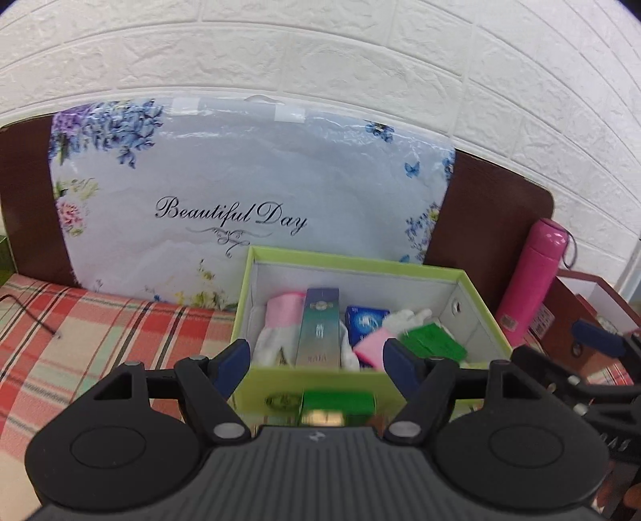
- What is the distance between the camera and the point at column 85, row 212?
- Approximately 11.1 in.
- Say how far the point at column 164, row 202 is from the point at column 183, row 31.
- About 7.7 in apart.
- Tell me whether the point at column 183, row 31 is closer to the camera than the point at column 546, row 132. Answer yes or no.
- Yes.
